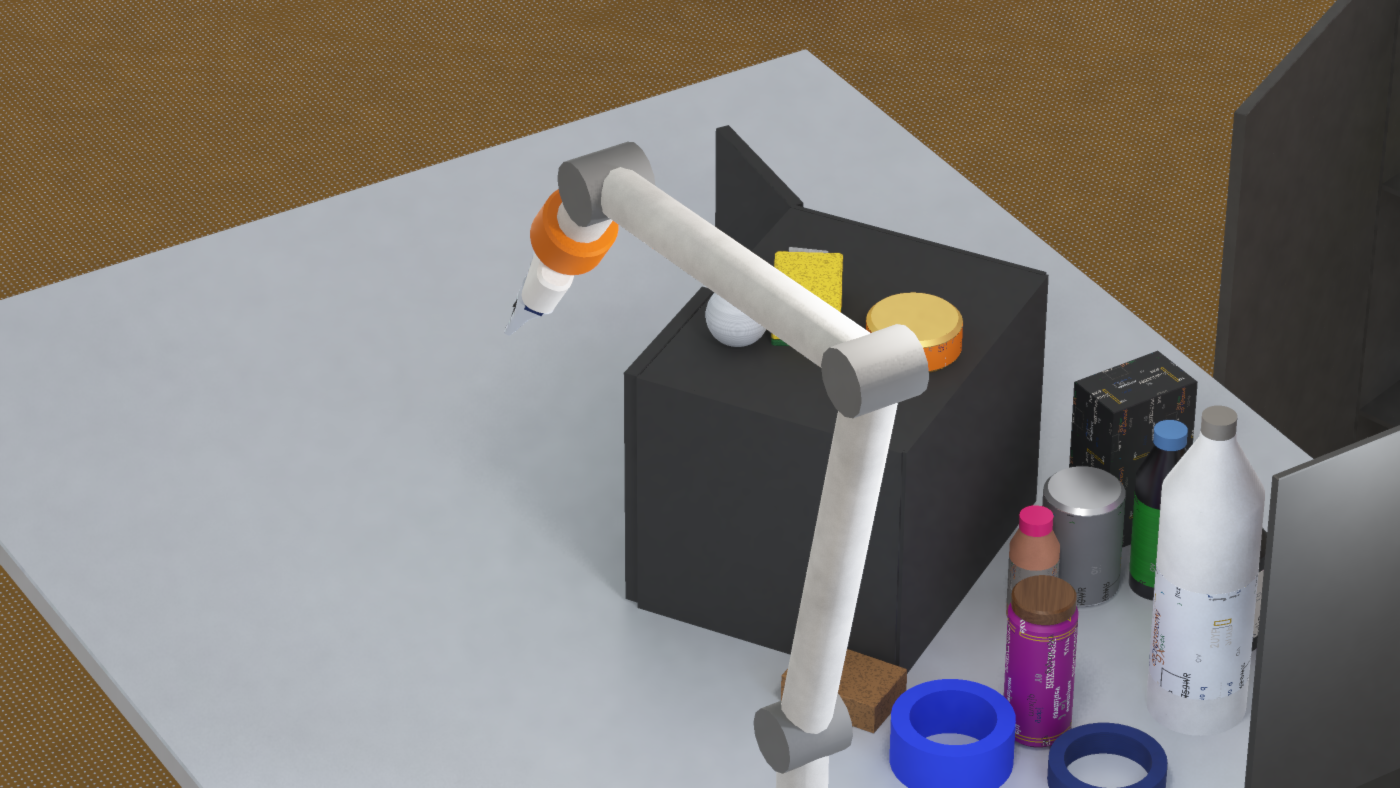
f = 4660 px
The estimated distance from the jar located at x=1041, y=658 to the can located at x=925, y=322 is 32 centimeters.
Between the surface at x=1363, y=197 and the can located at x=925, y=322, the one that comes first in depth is the can located at x=925, y=322.
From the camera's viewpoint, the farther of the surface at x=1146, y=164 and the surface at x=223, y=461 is the surface at x=1146, y=164.
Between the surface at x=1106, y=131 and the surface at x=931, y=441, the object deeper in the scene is the surface at x=1106, y=131.
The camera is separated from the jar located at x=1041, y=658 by 400 centimeters.
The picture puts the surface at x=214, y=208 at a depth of 649 centimeters.
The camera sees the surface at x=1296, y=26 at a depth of 692 centimeters.
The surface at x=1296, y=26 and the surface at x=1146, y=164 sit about 46 centimeters from each other.
